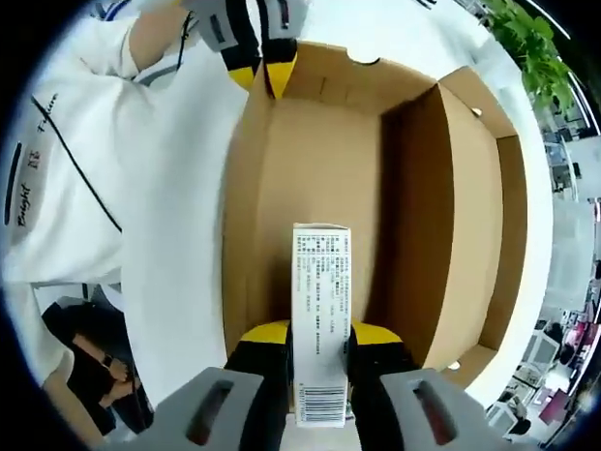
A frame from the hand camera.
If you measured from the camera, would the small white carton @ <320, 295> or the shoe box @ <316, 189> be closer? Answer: the small white carton
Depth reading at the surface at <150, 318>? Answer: 18.1 cm from the camera.
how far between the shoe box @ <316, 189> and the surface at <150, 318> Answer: Just about 25.3 cm.
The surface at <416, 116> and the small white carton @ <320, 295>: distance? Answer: It comes to 19.1 cm.
